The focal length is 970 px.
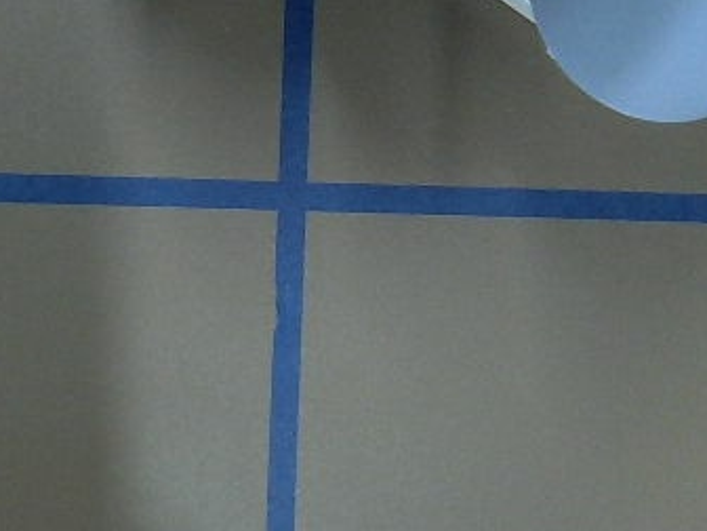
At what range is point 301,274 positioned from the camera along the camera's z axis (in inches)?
13.29

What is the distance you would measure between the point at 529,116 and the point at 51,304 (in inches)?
6.97

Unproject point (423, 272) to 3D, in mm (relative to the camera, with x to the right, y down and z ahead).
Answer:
(24, 2, 342)

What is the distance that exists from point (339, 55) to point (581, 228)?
0.337 ft

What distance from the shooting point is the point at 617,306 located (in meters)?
0.350

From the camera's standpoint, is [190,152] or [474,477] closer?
[190,152]

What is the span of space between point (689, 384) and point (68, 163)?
22.9cm

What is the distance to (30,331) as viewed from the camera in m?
0.330

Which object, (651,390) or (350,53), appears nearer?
(350,53)

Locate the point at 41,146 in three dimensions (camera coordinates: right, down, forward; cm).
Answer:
(-10.7, -4.1, 32.4)

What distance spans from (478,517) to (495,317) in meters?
0.071

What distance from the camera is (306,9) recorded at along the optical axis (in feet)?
1.077

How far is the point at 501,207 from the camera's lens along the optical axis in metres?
0.342

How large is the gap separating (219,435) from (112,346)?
49mm

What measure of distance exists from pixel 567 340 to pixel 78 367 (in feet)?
0.558

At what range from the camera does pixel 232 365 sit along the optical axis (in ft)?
1.109

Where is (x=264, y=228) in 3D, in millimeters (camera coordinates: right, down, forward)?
(-31, -13, 334)

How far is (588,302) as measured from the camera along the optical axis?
1.143ft

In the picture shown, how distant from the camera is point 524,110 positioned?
13.36 inches

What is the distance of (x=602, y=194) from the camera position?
1.132ft
